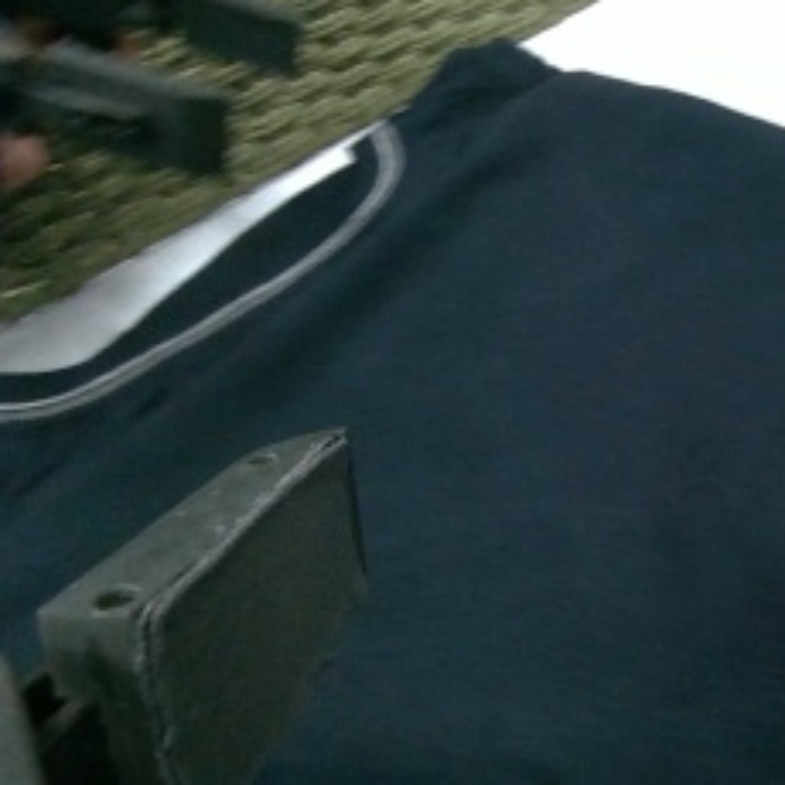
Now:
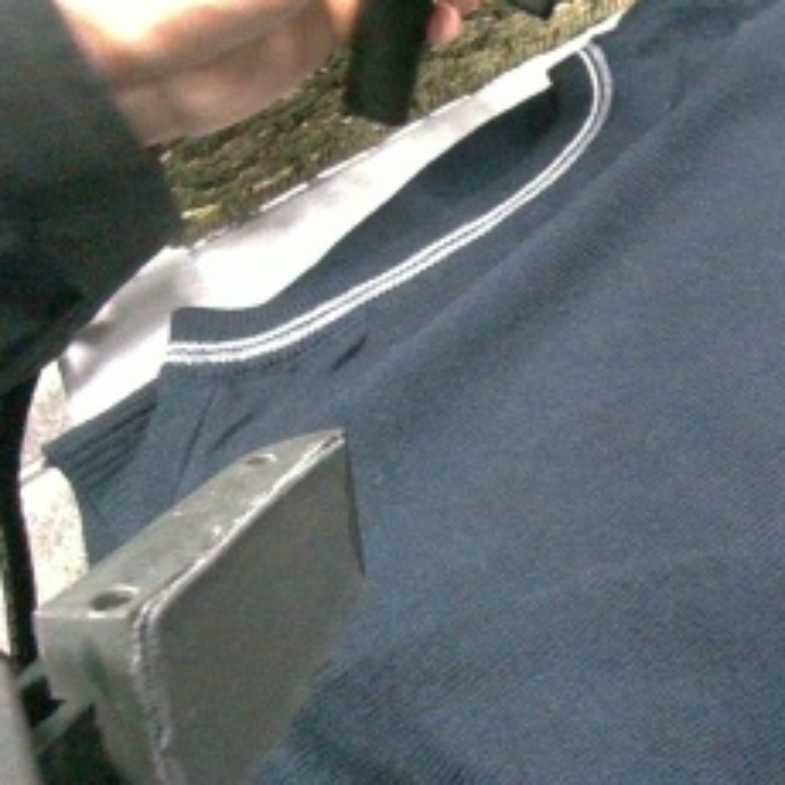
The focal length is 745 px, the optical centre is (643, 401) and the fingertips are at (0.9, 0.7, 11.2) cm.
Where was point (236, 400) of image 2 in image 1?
[42, 452]
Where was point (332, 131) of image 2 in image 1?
[153, 210]
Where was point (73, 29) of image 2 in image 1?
out of view
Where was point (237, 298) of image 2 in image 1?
[47, 363]
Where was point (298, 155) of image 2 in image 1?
[121, 233]
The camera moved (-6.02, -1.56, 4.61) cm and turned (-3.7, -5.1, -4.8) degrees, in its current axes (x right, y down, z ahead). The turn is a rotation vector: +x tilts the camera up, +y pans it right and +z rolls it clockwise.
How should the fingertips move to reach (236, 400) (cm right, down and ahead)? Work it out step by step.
Match in image 1: (42, 452)
Lens distortion: small
Corrected for the turn = (42, 452) rotated by (3.7, 5.1, 4.8) degrees = (144, 358)
Disparity in x = 144 − 236 = -92 px
Pixels from centre = 144 − 643 = -499 px
Depth = (focal length × move right − pixels from centre × move ahead) / disparity = (745 × (-6.02) − (-499) × 4.61) / (-92) = (-4484.9 − (-2300.39)) / (-92) = -2184.51 / (-92) = 23.7 cm
Right of the camera ≈ -13.1 cm
Down from the camera ≈ 0.0 cm
Offset = (right, down, depth) − fingertips = (-13.1, 0.0, 23.7) − (0.9, 0.7, 11.2) = (-14.0, -0.7, 12.5) cm
Between the fingers? no
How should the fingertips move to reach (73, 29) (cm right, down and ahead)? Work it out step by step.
Match in image 1: out of view, so can't triangulate
Depth by eye ≈ 19.8 cm
Right of the camera ≈ -15.3 cm
Down from the camera ≈ -10.0 cm
Offset = (right, down, depth) − fingertips = (-15.3, -10.0, 19.8) − (0.9, 0.7, 11.2) = (-16.2, -10.7, 8.6) cm
Between the fingers? no
